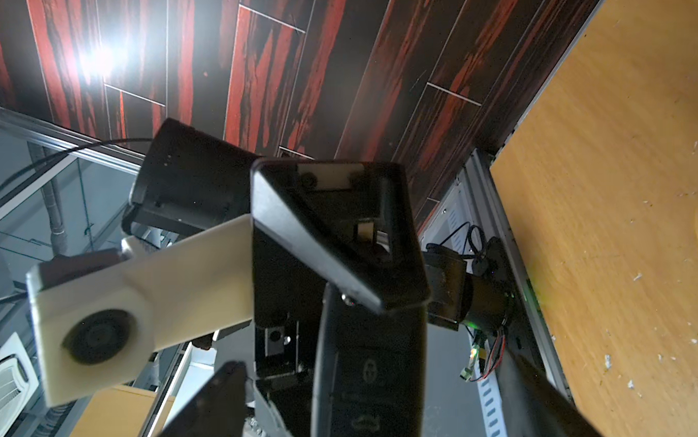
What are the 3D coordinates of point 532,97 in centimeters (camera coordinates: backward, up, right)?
(-59.4, 20.5, 33.3)

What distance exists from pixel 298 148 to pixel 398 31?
0.960ft

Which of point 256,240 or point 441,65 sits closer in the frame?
point 256,240

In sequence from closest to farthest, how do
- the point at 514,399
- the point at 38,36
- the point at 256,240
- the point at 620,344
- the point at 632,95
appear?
the point at 514,399, the point at 256,240, the point at 620,344, the point at 632,95, the point at 38,36

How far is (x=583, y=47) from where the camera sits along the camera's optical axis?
0.439 meters

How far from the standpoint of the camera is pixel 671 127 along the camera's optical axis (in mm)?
301

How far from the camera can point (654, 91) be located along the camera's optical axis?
32.4 centimetres

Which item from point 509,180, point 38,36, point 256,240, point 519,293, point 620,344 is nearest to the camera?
point 256,240

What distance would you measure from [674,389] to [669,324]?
44mm

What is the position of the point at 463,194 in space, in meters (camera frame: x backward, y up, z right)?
(-0.672, 0.047, 0.227)

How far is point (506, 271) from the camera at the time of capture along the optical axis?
47.6cm

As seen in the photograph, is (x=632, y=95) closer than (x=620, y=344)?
No

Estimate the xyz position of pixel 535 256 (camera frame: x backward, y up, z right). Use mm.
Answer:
(-442, -44, 241)

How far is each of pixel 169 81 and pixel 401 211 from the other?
0.679 metres

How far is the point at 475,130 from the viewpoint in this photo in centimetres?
64.8

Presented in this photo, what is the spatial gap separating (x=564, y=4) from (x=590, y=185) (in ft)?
0.990

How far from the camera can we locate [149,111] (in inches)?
27.31

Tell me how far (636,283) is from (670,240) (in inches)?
1.78

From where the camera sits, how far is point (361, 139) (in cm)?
68.3

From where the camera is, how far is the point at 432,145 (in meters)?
0.676

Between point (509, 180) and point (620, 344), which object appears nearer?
point (620, 344)

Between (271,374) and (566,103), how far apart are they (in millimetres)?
488

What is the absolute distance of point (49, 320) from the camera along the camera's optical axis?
0.367 feet
